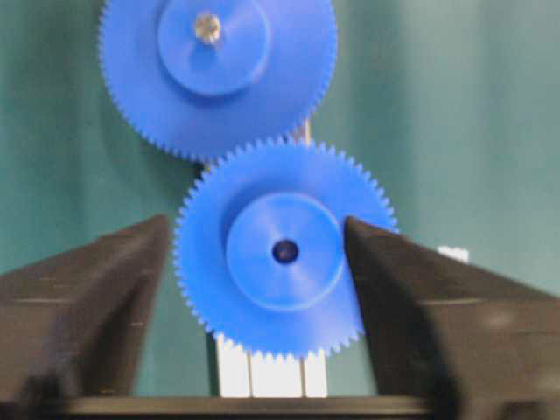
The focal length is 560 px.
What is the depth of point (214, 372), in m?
0.313
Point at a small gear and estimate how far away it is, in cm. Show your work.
Location: (263, 271)
Endpoints: (245, 349), (313, 142)
Size in pixels = √((313 − 245)² + (349 − 142)²) = 218 px
True size ≈ 9.7 cm
Distance = focal length × true size / size in pixels = 560 × 9.7 / 218 = 24.9 cm
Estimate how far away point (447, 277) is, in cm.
10.6
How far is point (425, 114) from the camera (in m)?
0.313
